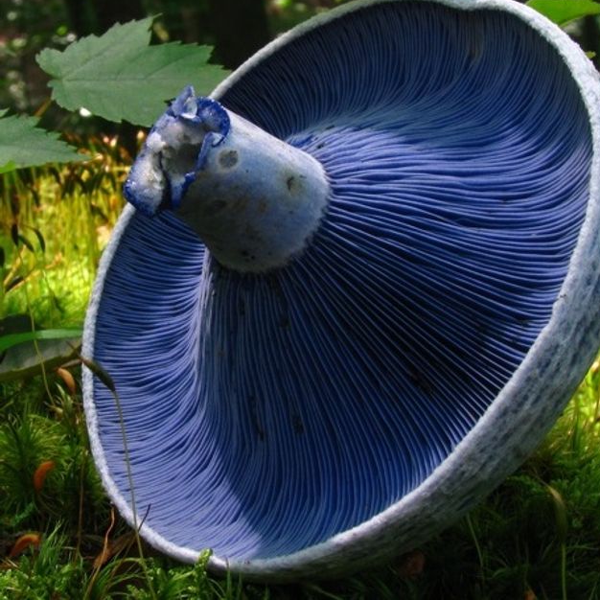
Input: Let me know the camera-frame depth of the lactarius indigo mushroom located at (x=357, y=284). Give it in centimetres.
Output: Around 26.8 centimetres.
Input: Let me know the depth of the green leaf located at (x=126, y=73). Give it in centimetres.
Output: Around 32.4 centimetres.
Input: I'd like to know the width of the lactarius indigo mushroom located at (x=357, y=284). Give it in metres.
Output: About 0.109 metres across.
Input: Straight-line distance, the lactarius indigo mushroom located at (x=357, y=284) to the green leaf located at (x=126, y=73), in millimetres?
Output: About 83 millimetres.
